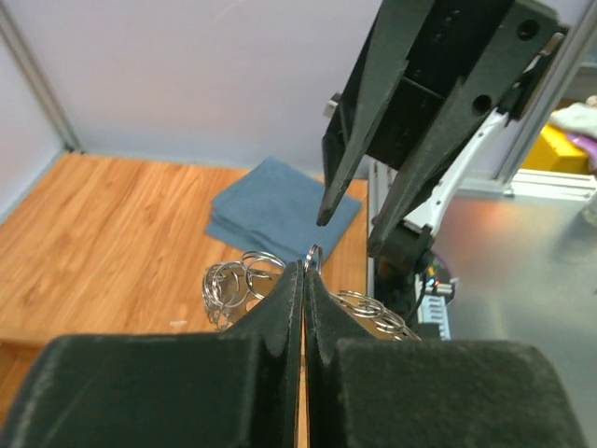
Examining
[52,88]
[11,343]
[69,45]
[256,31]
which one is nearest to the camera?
[11,343]

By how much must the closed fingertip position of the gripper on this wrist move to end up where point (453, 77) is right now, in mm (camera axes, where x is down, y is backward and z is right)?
(-92, -29, 75)

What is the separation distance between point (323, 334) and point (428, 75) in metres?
0.155

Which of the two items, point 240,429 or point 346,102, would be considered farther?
point 346,102

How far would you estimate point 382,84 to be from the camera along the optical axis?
15.9cm

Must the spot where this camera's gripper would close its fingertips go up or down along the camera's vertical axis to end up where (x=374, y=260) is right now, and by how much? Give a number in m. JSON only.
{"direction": "down", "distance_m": 0.042}

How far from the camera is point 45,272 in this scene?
630mm

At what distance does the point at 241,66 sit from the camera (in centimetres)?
70.4

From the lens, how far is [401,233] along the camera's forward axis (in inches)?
20.24

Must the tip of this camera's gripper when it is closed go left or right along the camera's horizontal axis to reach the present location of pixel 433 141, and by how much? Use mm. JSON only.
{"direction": "right", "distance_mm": 57}

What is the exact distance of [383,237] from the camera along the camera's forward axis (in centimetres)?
15.5

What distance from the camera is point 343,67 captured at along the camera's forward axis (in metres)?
0.683

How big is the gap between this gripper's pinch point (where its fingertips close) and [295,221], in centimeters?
54.7

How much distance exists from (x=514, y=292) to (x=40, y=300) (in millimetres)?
799

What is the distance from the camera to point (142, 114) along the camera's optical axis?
81.1 cm

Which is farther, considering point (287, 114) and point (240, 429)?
point (287, 114)

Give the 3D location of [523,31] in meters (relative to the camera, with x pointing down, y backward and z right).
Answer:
(-0.082, -0.151, 0.092)

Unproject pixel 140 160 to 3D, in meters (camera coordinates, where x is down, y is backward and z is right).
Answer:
(-0.155, -0.834, -0.377)

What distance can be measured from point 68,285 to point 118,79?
43.0cm

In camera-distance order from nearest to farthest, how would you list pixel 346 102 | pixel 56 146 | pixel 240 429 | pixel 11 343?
pixel 240 429
pixel 346 102
pixel 11 343
pixel 56 146

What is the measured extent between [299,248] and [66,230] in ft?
1.484

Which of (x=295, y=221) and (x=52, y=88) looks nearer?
(x=295, y=221)

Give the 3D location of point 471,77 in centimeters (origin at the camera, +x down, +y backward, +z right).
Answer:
(-6.5, -15.5, 7.2)

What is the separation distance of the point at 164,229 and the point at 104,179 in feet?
0.709

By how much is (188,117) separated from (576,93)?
1.915 metres

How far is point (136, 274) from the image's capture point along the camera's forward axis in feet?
2.069

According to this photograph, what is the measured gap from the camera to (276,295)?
0.105m
